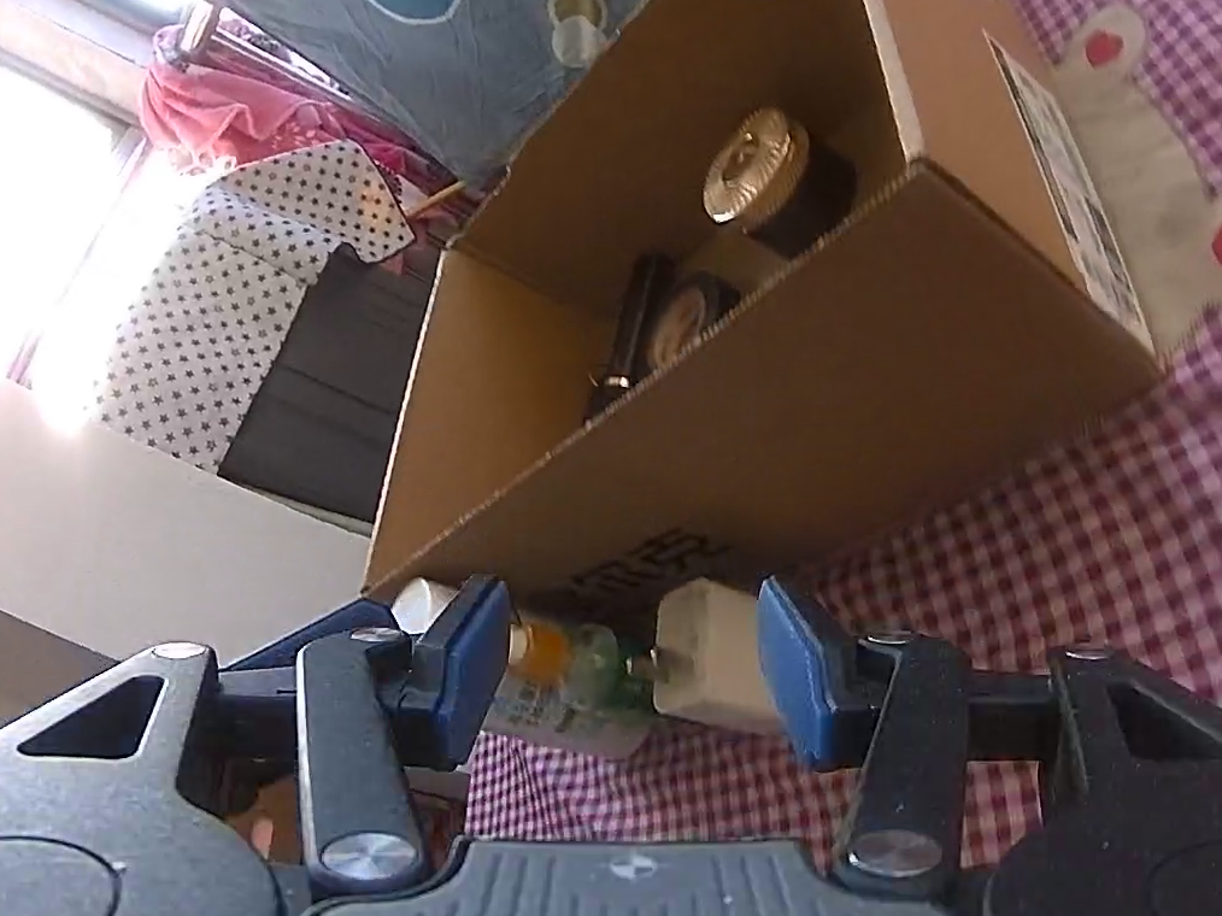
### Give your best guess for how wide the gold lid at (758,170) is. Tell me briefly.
54 mm

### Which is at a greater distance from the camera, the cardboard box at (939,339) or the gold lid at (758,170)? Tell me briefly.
My answer is the gold lid.

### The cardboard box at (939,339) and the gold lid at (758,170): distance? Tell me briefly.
Close to 175 mm.

